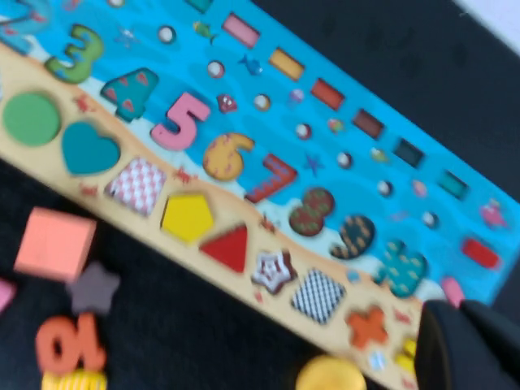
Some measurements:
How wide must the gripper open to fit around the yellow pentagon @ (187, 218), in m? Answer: 0.036 m
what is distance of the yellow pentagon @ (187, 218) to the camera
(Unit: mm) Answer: 357 mm
